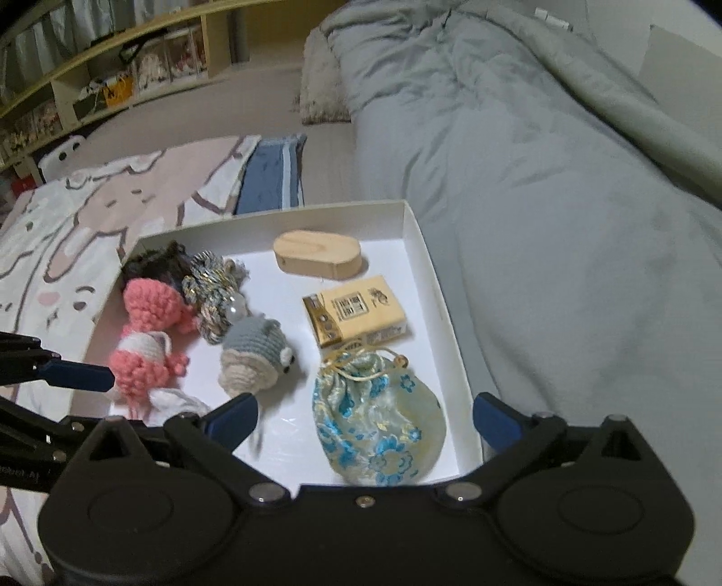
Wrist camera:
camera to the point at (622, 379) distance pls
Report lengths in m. About 0.132 m from the camera.
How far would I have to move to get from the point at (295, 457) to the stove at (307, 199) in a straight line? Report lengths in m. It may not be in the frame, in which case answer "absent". absent
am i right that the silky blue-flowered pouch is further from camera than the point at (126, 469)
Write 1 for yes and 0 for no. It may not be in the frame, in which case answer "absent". 1
